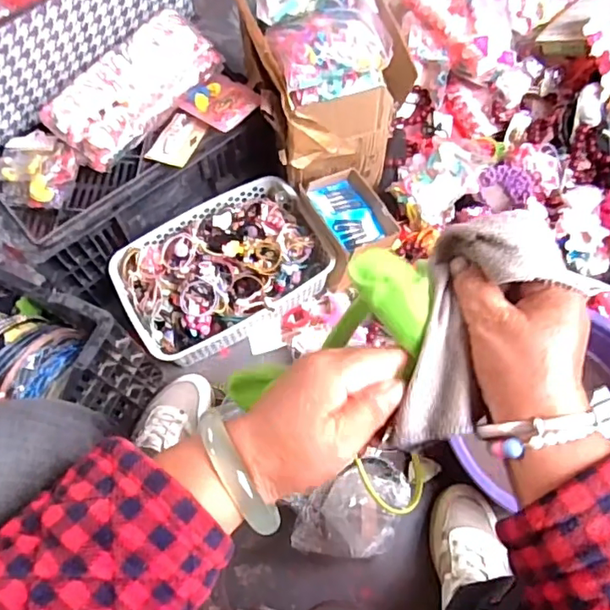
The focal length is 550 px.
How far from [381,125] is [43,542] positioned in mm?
663

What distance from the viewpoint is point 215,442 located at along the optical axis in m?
0.291

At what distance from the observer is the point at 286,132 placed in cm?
72.8

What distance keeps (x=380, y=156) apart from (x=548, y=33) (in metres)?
0.421

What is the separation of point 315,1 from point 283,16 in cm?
4.3

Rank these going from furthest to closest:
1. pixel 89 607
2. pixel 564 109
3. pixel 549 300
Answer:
pixel 564 109 → pixel 549 300 → pixel 89 607

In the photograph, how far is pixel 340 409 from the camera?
288mm

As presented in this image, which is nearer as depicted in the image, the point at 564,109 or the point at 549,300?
the point at 549,300

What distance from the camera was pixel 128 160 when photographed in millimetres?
754

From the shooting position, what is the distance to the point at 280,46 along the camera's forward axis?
0.688m

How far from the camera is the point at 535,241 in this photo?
1.015 ft

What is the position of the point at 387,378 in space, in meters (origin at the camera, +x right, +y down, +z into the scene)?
(0.046, 0.041, 0.306)

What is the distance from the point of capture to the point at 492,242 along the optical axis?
0.996ft

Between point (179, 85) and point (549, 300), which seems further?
point (179, 85)

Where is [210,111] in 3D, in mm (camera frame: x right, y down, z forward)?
(-129, -264, 761)

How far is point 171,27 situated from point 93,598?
2.294 feet

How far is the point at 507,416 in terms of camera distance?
0.930 feet

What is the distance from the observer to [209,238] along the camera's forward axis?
80.9cm

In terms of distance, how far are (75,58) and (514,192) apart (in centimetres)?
67.5

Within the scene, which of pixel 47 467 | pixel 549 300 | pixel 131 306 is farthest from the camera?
pixel 131 306

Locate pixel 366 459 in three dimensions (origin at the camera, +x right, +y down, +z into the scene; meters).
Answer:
(0.080, 0.201, 0.704)

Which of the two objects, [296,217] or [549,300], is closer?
[549,300]

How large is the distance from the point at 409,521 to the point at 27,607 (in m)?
0.586
